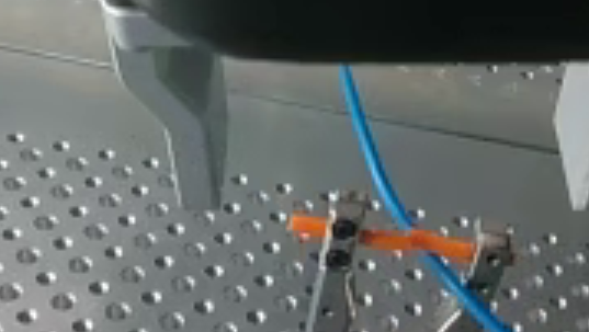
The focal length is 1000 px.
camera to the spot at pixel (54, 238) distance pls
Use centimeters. ~39.6cm
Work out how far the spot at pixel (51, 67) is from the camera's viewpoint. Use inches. ~19.3in
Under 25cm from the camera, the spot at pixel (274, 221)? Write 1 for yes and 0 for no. 0
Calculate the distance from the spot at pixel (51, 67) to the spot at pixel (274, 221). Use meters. ~0.145m
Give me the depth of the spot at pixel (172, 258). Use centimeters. ~39.7cm
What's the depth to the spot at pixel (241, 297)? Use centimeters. ~38.9cm
